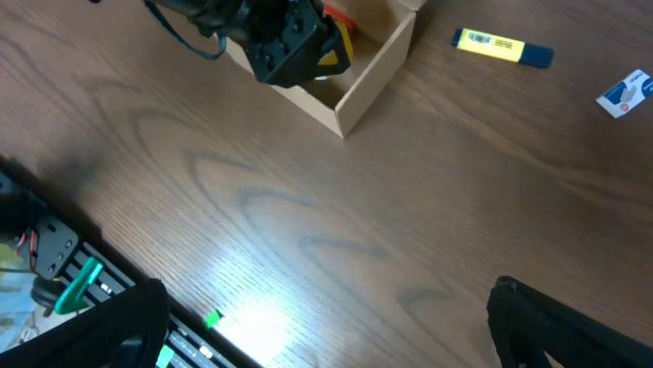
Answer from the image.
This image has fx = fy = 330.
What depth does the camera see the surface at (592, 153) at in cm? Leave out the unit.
38.8
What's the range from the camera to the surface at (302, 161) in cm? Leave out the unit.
43.2
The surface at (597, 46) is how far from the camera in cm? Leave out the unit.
40.4
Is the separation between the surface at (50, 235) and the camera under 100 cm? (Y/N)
Y
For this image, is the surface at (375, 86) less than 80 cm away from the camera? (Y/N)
Y
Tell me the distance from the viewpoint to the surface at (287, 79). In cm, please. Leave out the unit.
26.3
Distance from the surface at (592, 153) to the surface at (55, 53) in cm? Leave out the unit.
76.0
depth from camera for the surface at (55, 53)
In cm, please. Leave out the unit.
50.8
